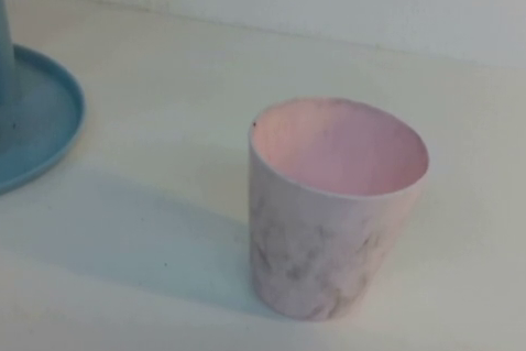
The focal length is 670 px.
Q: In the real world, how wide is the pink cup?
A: 6.6 centimeters
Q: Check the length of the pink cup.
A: 10.0 centimeters
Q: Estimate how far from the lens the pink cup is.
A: 25.3 centimeters
